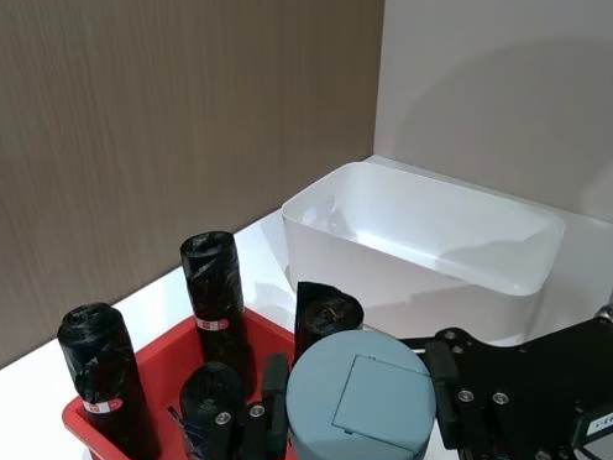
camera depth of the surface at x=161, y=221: 63 cm
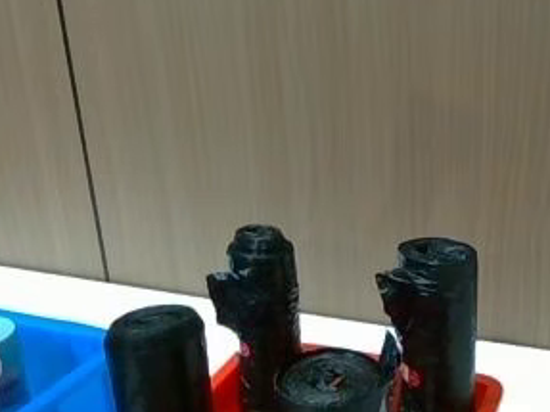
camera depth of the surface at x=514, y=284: 60 cm
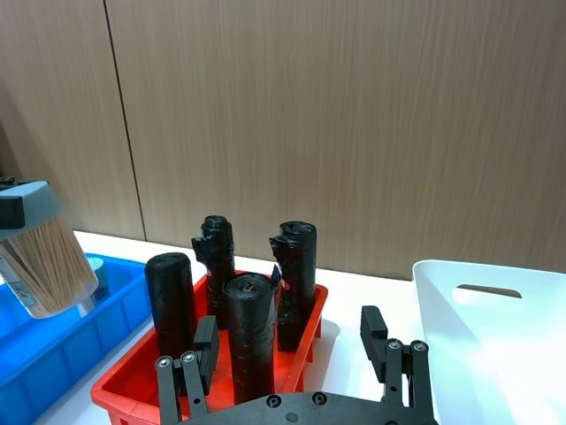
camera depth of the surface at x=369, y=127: 54 cm
